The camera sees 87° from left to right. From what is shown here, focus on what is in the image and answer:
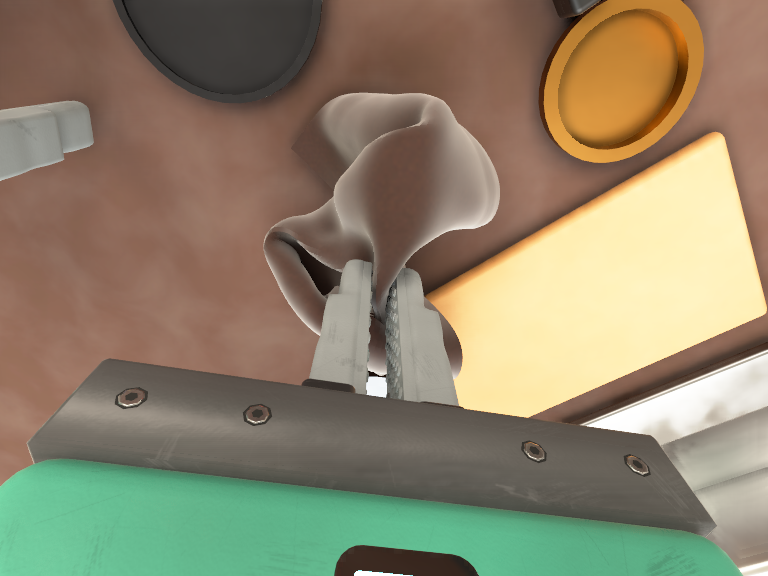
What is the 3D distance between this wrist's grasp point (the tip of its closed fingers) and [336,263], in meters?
0.021

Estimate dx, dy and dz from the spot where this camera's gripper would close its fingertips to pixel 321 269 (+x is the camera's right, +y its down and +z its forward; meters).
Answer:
(-0.030, -0.008, 0.040)

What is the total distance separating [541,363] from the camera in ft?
0.937

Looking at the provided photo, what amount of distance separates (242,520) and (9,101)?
0.880 ft

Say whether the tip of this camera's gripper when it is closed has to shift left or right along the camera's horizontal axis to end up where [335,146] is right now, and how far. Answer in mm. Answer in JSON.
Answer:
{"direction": "left", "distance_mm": 23}

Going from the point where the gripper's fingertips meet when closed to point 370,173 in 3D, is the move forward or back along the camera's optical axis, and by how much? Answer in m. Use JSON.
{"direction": "back", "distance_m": 0.029}

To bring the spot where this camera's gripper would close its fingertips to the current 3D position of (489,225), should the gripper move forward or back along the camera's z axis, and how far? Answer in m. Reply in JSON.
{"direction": "forward", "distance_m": 0.079}

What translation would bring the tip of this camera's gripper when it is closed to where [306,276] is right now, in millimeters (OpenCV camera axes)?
(-33, -4, 14)

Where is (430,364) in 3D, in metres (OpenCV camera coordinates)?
(0.013, 0.021, 0.110)

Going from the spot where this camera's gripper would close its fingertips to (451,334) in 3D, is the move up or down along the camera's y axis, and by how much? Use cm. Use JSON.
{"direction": "down", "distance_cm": 2.4}

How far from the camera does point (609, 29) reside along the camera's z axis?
0.194m

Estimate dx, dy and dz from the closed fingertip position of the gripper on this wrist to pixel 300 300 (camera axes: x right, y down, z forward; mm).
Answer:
(-34, 7, 8)

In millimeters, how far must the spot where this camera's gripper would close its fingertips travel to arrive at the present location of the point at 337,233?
31

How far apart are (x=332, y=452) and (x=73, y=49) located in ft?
0.798

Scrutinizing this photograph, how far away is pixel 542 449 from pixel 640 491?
17mm

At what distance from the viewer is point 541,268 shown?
24.8 centimetres

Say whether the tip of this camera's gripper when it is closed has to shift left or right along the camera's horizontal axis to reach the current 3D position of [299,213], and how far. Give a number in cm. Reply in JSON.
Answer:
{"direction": "left", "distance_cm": 4.9}

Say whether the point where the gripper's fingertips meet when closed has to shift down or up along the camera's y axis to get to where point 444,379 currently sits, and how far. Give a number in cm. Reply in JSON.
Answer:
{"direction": "down", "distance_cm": 2.5}

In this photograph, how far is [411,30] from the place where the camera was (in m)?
0.194

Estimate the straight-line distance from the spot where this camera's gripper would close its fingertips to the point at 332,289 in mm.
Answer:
39
